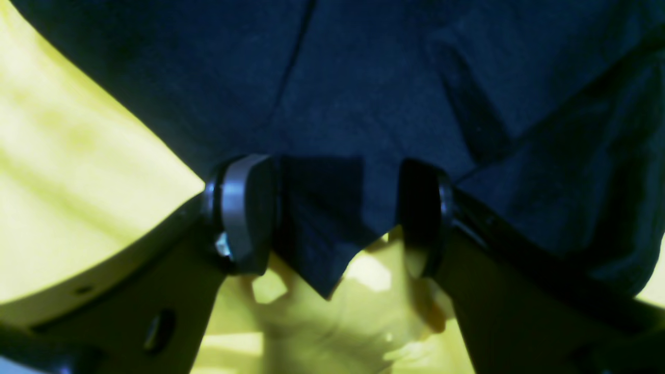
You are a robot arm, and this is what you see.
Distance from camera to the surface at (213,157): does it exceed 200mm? No
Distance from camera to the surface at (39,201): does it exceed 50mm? Yes
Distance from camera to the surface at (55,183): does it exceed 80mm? Yes
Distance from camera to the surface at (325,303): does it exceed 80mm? Yes
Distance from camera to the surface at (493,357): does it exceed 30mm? Yes
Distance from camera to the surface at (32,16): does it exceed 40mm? Yes
